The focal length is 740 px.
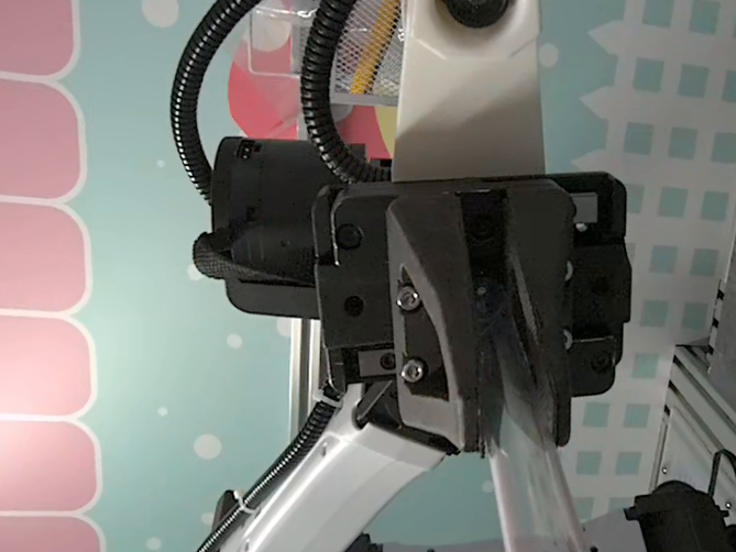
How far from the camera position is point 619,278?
23.6 centimetres

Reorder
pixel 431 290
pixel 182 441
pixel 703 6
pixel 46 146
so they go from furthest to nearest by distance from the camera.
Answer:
pixel 182 441 → pixel 46 146 → pixel 703 6 → pixel 431 290

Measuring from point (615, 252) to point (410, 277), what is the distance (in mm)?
72

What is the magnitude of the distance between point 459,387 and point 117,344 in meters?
0.70

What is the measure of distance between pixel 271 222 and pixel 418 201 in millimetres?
116

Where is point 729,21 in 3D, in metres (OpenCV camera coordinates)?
(0.371, -0.245, 0.700)

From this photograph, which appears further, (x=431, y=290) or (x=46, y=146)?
(x=46, y=146)

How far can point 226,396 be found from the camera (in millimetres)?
827

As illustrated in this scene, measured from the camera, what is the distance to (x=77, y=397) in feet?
2.72

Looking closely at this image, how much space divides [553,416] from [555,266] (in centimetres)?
4.9

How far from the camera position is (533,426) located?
153mm

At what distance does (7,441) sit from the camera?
0.84 m

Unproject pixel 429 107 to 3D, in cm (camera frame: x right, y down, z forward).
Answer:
(2.0, -4.7, 22.4)

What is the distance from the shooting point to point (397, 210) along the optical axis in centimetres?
21.7

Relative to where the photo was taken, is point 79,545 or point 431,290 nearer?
point 431,290

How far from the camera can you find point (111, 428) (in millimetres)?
839

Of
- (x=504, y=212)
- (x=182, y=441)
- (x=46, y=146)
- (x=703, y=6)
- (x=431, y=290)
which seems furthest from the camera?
(x=182, y=441)

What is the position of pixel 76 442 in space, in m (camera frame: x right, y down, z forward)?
(-0.284, 0.161, 0.843)

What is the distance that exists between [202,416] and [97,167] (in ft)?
0.83

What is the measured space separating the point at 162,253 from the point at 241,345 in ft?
0.37

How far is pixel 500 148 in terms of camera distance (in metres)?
0.23

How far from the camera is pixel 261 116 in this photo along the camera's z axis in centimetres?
74.1

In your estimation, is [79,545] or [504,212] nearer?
[504,212]
